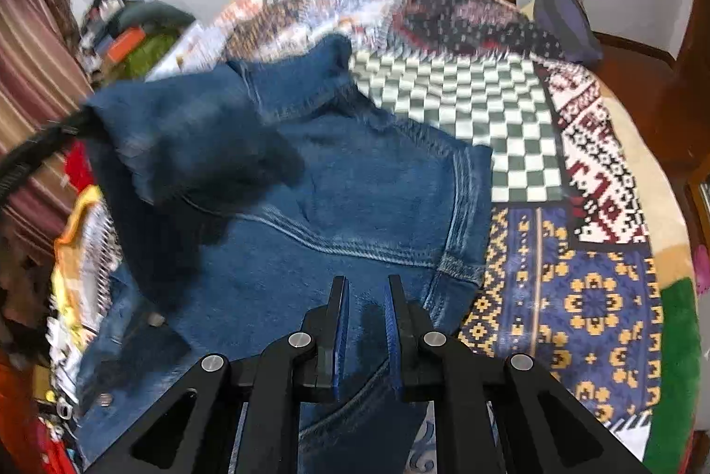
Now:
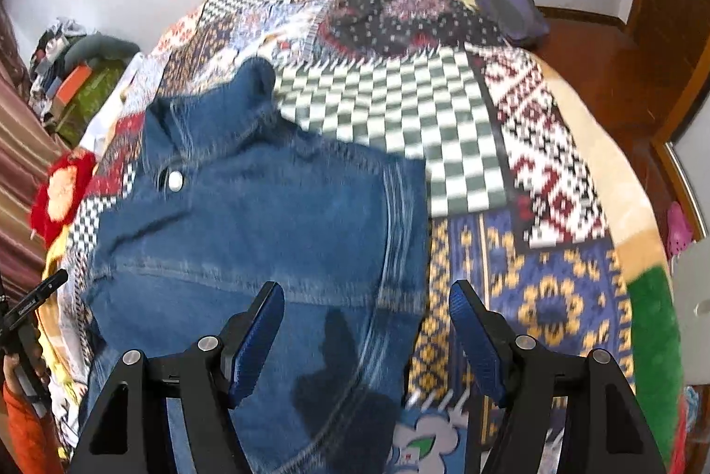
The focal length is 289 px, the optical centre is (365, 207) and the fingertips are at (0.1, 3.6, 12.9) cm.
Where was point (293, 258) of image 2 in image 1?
[360, 220]
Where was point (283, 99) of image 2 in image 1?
[357, 77]
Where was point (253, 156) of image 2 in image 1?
[325, 124]
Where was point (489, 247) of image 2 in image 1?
[544, 237]
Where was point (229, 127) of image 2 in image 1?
[304, 94]
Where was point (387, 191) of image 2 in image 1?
[456, 171]
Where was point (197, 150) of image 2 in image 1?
[265, 113]
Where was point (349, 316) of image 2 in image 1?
[411, 279]
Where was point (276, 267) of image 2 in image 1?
[343, 226]
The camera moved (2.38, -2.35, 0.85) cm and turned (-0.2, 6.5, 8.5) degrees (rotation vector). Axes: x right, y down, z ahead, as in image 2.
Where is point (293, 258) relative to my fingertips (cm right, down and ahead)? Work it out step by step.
In image 1: (360, 220)
Lens distortion: small
Without the rotation = (360, 220) rotated by (0.2, -6.5, -8.5) degrees = (329, 222)
Parallax in x = 329 − 293 = 36 px
Pixels from centre = 329 − 365 = -36 px
Depth = (focal length × move right − pixels from centre × move ahead) / parallax = (289 × 2.38 − (-36) × 0.85) / 36 = (687.82 − (-30.6)) / 36 = 718.42 / 36 = 20.0 cm
Right of the camera ≈ -5.2 cm
Down from the camera ≈ 3.6 cm
From the fingertips = (right, down, depth) − fingertips = (-5.2, 3.6, 20.0) − (0.1, 3.6, 12.9) = (-5.3, 0.0, 7.1) cm
Is that point where the fingertips would close? no
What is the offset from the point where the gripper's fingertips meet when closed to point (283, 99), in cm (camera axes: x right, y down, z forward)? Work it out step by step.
In image 1: (357, 77)
Lens distortion: too large to triangulate
Estimated depth ≈ 27.9 cm
Right of the camera ≈ -8.6 cm
Down from the camera ≈ -11.4 cm
From the fingertips = (right, down, depth) − fingertips = (-8.6, -11.4, 27.9) − (0.1, 3.6, 12.9) = (-8.7, -15.0, 15.0) cm
Is that point where the fingertips would close? no
